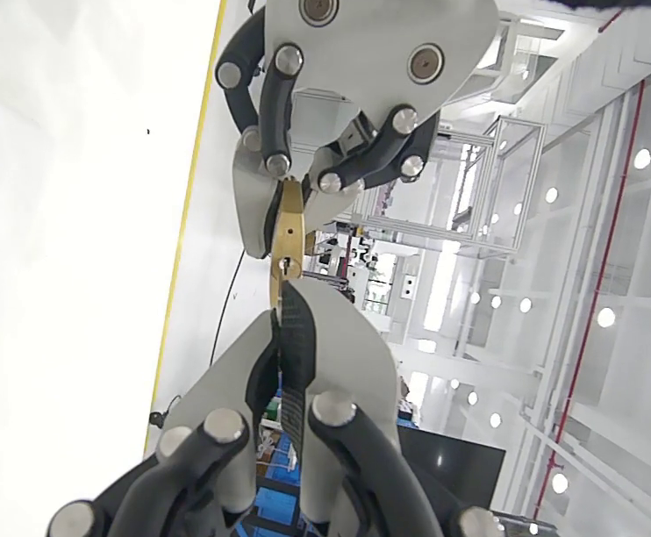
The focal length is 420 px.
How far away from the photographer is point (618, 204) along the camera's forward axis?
6052 mm

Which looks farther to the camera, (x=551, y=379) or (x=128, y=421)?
(x=551, y=379)

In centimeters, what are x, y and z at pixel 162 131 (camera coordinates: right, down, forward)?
(-14.9, -12.9, 38.2)

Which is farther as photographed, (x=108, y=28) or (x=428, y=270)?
(x=428, y=270)

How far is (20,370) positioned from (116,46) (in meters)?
0.244

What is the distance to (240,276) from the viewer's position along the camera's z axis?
139.22 inches

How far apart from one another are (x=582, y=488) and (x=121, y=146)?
660.5cm

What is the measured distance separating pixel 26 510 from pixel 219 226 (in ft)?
8.424

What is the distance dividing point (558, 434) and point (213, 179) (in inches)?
228.80

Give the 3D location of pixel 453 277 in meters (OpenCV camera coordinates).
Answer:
(2.063, 0.160, 7.121)

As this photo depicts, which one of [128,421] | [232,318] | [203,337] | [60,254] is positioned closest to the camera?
[60,254]

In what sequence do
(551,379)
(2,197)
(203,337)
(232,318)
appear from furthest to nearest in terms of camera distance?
(551,379)
(232,318)
(203,337)
(2,197)

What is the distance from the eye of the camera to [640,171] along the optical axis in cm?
591.1

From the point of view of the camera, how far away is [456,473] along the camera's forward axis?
2.118 metres

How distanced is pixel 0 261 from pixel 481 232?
3.632 metres

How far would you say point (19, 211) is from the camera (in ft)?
0.759

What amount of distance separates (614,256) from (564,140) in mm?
2094

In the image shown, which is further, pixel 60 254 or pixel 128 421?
pixel 128 421

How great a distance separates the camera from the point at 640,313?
200.52 inches

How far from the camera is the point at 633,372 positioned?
500.0cm

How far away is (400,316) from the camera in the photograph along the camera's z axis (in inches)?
267.98

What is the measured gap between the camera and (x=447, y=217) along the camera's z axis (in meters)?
3.812

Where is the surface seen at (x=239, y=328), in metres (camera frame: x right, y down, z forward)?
(-0.777, 0.558, 3.855)
